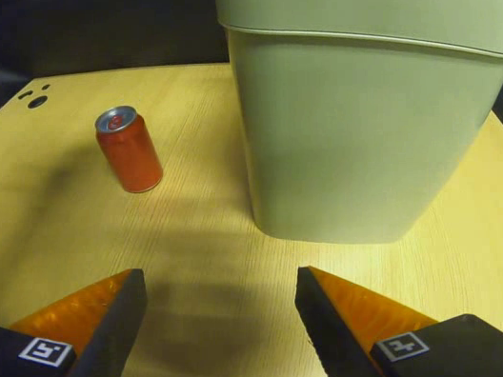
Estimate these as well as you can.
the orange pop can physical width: 2.4 inches
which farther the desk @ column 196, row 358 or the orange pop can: The orange pop can
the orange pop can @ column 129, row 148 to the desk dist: 10.4 inches
